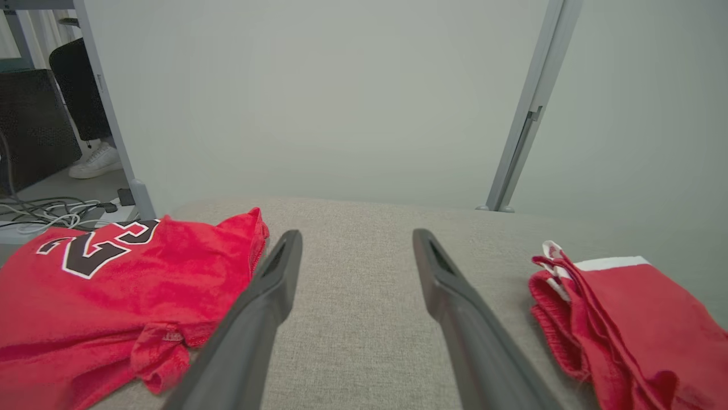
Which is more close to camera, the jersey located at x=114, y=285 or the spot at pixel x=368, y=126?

jersey located at x=114, y=285

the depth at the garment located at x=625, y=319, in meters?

0.205

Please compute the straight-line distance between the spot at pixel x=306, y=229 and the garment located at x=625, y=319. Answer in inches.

12.8

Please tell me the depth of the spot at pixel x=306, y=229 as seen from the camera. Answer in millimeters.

364

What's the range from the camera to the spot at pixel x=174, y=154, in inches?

28.6

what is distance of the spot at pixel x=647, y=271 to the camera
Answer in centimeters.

25.4

